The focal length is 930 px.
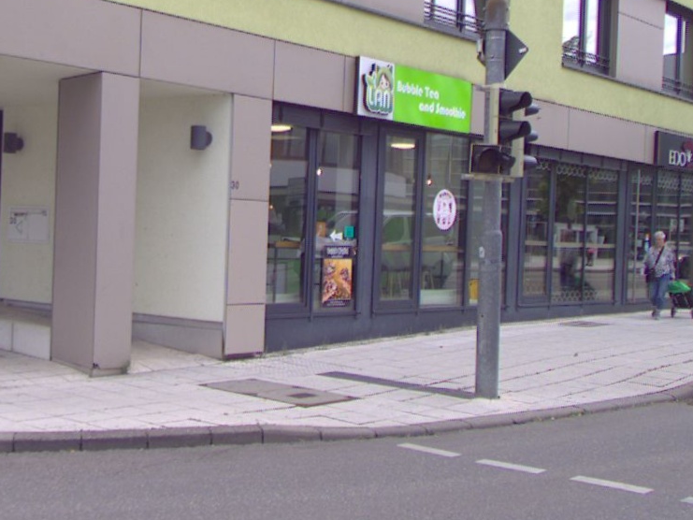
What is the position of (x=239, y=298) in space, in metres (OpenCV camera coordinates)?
(-1.33, 0.46, 11.44)

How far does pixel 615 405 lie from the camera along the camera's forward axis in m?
9.40

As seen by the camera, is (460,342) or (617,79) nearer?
(460,342)

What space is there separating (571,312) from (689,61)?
7.89 metres

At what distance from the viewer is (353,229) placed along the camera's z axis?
13.3m

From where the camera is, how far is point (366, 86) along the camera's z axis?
42.4 ft

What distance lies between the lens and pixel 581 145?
17.9 meters

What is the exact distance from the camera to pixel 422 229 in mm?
14605

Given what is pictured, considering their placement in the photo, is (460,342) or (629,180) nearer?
(460,342)

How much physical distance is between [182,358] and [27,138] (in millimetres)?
4159

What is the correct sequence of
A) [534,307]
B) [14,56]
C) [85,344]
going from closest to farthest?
[14,56], [85,344], [534,307]

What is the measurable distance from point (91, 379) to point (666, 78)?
15105mm

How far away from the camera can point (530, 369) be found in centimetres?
1101

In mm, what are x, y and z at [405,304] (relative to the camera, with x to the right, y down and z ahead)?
(818, 631, 14254)

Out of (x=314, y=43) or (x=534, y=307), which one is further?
(x=534, y=307)

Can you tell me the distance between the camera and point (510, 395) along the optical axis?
31.3 ft

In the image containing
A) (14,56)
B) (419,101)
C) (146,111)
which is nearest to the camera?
(14,56)

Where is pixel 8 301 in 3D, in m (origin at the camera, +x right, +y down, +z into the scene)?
(-4.77, 0.58, 12.59)

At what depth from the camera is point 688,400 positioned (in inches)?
388

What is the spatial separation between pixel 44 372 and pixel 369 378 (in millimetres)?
3429

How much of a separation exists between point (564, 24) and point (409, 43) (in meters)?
7.69

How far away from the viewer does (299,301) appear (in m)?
12.5

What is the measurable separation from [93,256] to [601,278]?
1258 centimetres
